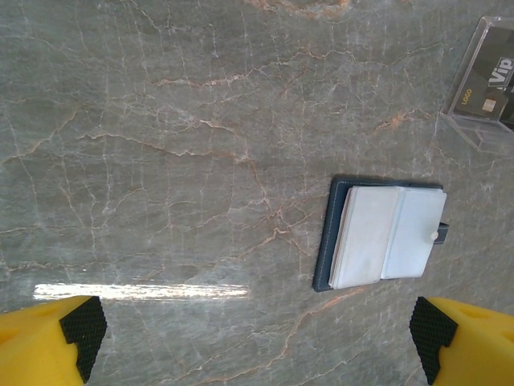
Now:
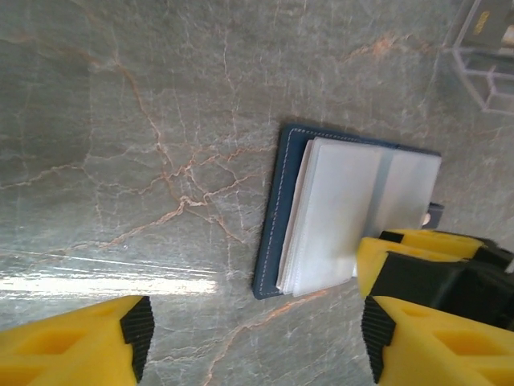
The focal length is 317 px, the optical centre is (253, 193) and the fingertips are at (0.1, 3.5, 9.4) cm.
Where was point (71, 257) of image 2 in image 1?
[218, 266]
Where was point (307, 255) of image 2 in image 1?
[349, 262]
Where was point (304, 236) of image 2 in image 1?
[346, 249]
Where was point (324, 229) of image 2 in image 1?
[360, 245]
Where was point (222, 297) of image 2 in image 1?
[295, 291]
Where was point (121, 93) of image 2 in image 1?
[247, 173]
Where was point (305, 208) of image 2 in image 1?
[347, 231]
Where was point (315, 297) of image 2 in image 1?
[354, 293]
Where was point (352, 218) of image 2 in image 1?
[379, 236]
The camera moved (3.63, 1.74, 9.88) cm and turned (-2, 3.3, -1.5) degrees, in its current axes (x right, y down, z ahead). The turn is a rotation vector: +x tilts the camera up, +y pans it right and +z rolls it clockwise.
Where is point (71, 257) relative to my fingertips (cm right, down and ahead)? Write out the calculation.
Same point in image 1: (218, 266)
Lens distortion: small
With the camera's turn undone = (218, 266) rotated by (2, -3.3, 1.5) degrees = (198, 254)
Disparity in x = 198 - 71 = 127 px
Pixels from centre = 198 - 253 = -55 px
Depth = (focal length · move right - pixels from centre · move ahead) / disparity = (317 · 3.63 - (-55) · 9.88) / 127 = (1150.71 - (-543.4)) / 127 = 1694.11 / 127 = 13.3 cm
Right of the camera = (x - centre x) · depth / focal length = (71 - 253) · 13.3 / 317 = -7.6 cm
Down from the camera = (y - centre y) · depth / focal length = (257 - 193) · 13.3 / 317 = 2.7 cm
Offset = (right, down, depth) - fingertips = (-7.6, 2.7, 13.3) - (0.1, 3.5, 9.4) = (-7.7, -0.8, 3.9) cm
Is that point where the fingertips would close? no
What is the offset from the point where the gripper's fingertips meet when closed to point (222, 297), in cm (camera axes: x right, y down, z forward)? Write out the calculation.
Same point in image 1: (295, 291)
Lens distortion: small
With the camera's turn undone = (295, 291) rotated by (2, -3.3, 1.5) degrees = (274, 279)
Disparity in x = 274 - 222 = 52 px
Pixels from centre = 274 - 253 = 21 px
Depth = (focal length · move right - pixels from centre · move ahead) / disparity = (317 · 3.63 - 21 · 9.88) / 52 = (1150.71 - 207.48) / 52 = 943.23 / 52 = 18.1 cm
Right of the camera = (x - centre x) · depth / focal length = (222 - 253) · 18.1 / 317 = -1.8 cm
Down from the camera = (y - centre y) · depth / focal length = (297 - 193) · 18.1 / 317 = 5.9 cm
Offset = (right, down, depth) - fingertips = (-1.8, 5.9, 18.1) - (0.1, 3.5, 9.4) = (-1.9, 2.4, 8.7) cm
Is that point where the fingertips would close? no
